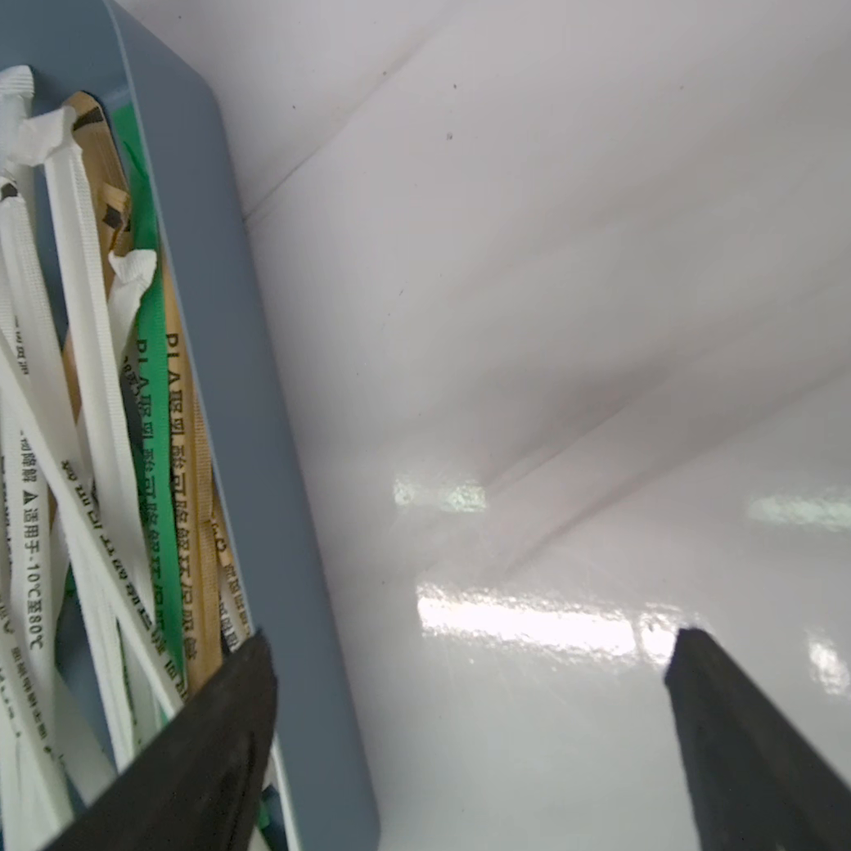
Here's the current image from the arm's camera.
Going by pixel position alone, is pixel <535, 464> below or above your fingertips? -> above
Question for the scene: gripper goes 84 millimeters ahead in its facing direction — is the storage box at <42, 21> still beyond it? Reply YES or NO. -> YES
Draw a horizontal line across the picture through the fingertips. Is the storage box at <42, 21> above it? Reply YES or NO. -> YES
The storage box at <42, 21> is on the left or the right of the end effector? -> left
